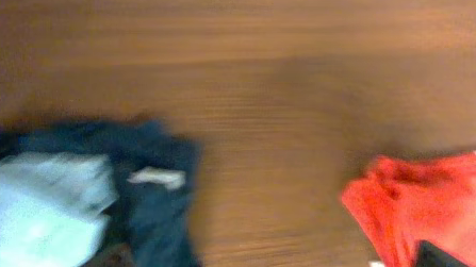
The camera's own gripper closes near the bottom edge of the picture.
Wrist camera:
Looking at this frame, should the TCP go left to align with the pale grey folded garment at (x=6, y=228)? yes
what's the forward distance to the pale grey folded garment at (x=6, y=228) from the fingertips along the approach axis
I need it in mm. 181 mm
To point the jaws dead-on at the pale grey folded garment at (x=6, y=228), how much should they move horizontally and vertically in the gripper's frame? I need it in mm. left 253 mm, down 148 mm
